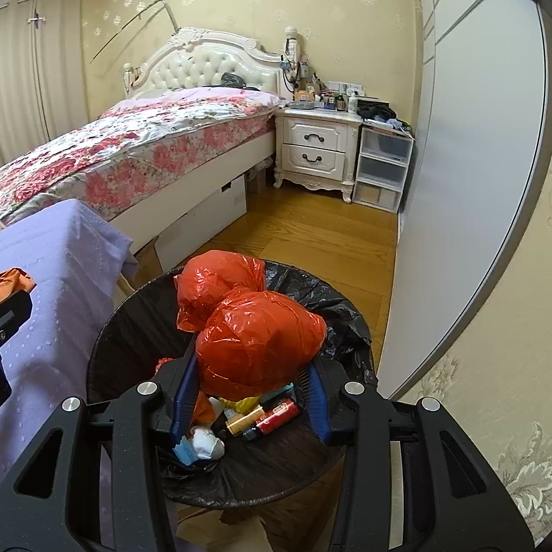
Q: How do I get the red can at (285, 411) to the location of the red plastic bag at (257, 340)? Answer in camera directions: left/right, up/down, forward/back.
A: left by 0.035 meters, up by 0.128 meters, back by 0.173 meters
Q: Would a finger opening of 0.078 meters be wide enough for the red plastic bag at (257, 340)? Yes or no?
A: yes
